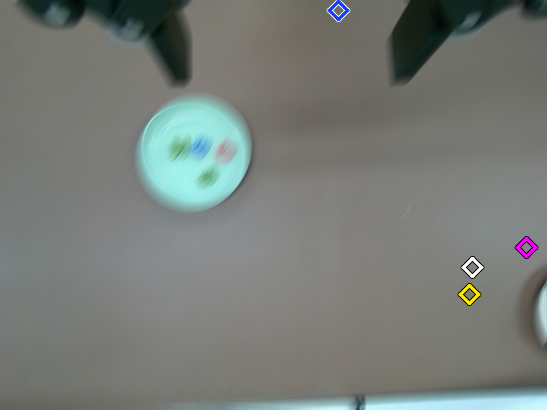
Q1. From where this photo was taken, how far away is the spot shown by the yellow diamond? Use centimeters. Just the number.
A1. 64.7

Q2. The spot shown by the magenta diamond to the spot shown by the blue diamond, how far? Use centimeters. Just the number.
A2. 58.1

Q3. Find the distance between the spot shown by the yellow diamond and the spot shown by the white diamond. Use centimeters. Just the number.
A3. 5.0

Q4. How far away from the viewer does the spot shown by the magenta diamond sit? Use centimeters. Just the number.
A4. 65.4

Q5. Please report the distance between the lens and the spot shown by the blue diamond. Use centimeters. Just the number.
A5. 65.0

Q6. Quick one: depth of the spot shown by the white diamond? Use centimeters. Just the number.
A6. 64.9

